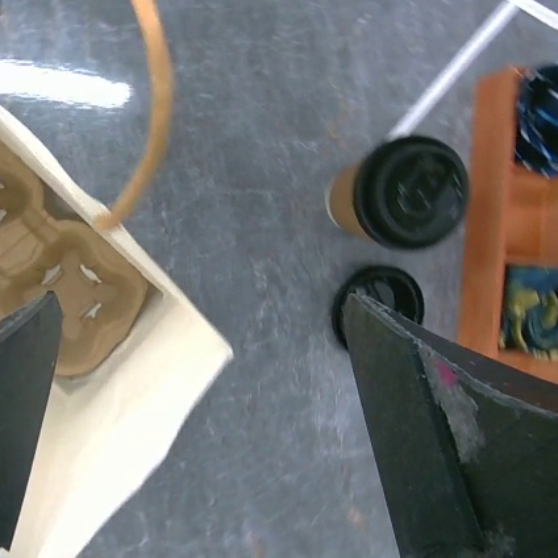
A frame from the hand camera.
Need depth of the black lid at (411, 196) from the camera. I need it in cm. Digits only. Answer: 37.3
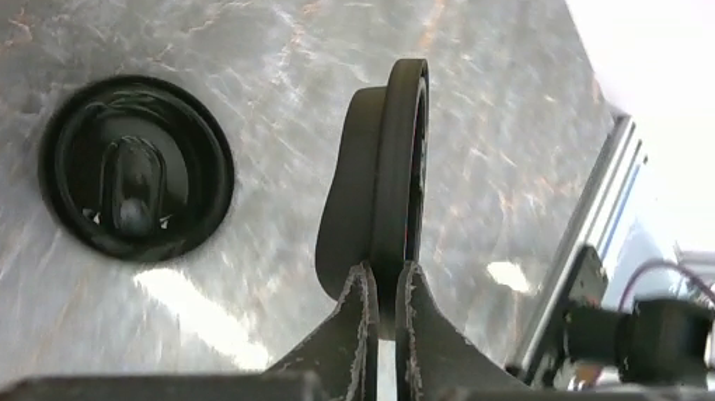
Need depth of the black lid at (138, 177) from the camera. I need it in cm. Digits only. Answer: 27.0
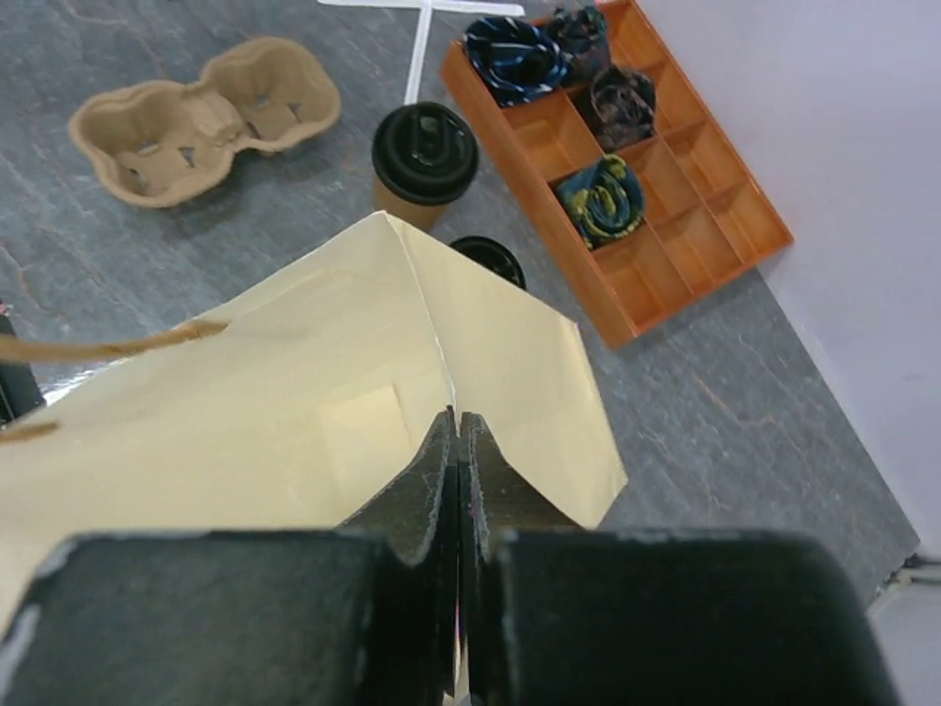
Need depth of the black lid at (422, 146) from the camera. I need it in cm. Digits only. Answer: 45.7
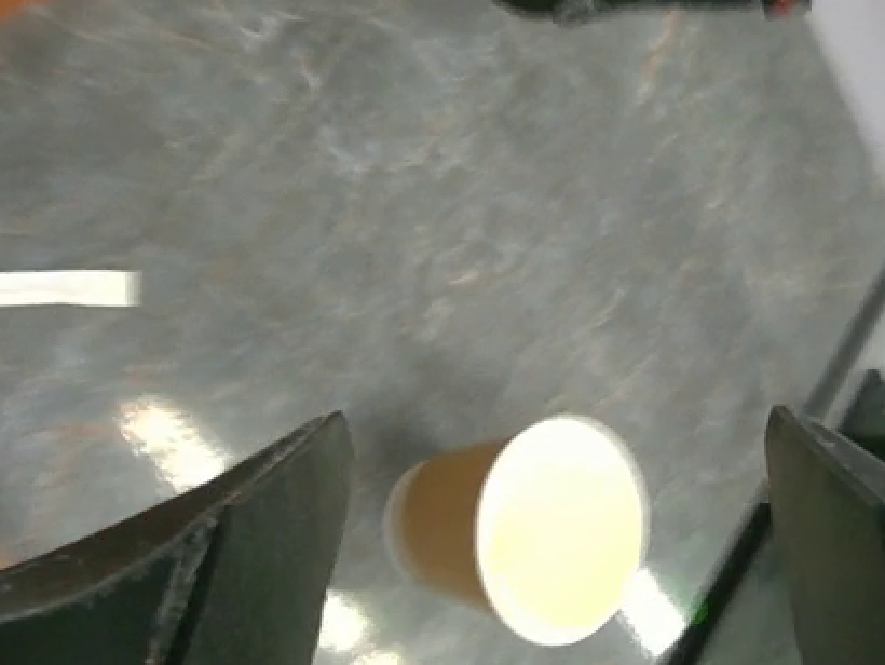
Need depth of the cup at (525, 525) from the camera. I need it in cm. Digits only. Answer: 33.5
